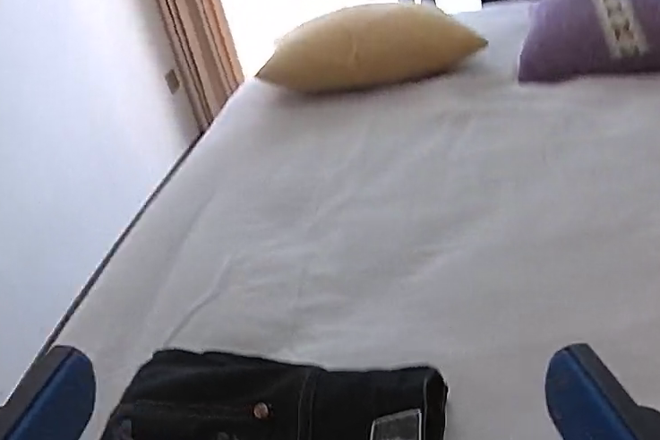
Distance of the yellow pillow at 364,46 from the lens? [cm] 99.6 centimetres
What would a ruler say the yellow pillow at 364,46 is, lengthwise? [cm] 39.1 centimetres
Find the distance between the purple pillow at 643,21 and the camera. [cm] 80.3 centimetres
